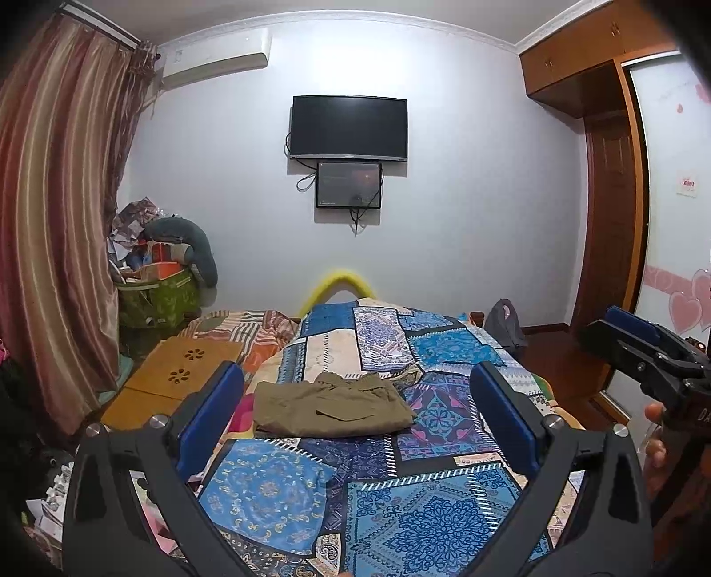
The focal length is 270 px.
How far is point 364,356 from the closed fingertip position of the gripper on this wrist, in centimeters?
71.5

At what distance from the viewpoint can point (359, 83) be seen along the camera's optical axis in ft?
4.811

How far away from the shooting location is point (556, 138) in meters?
1.619

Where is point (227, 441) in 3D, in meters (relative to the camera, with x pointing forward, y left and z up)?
(0.401, 0.238, -0.287)

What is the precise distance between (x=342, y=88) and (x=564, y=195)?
198.8 cm

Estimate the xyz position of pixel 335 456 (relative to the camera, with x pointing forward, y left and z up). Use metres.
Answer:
(0.436, 0.040, -0.317)

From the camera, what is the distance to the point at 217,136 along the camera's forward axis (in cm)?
149.5

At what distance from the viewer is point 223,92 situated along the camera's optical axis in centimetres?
140.6

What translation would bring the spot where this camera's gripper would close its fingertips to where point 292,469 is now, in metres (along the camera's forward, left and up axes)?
(0.241, 0.107, -0.273)

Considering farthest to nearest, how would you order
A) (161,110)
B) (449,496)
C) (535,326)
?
1. (535,326)
2. (161,110)
3. (449,496)

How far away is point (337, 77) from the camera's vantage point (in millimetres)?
1442

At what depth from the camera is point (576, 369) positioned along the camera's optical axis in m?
1.489

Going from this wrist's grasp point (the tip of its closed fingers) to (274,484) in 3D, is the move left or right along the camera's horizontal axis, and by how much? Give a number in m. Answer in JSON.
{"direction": "left", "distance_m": 0.131}

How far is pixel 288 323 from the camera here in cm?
119.8

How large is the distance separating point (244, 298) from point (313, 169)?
0.995 meters

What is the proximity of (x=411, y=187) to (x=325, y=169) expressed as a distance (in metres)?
0.569

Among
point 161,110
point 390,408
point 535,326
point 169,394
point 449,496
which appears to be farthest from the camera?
point 535,326

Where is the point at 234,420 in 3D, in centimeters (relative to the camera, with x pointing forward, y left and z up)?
(52.0, 27.7, -30.6)

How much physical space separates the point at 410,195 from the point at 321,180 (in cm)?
58.7

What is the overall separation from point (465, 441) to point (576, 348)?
2177 mm

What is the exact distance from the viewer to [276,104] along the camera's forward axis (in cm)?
147.1

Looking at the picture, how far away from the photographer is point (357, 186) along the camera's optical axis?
1.597m

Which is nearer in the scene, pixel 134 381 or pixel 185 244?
pixel 134 381

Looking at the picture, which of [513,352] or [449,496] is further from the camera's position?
[513,352]

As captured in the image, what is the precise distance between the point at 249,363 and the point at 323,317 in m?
0.344

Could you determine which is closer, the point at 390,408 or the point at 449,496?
the point at 449,496

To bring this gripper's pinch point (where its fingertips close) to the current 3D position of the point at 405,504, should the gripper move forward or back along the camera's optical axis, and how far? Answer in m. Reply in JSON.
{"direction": "forward", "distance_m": 0.161}
